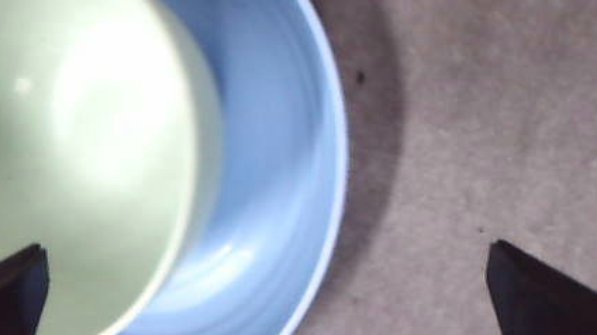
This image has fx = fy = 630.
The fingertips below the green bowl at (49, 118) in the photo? Yes
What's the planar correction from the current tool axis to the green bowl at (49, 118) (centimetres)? Left: 9.4 centimetres, down: 3.1 centimetres
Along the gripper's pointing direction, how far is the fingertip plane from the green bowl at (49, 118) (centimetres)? 15.1 centimetres
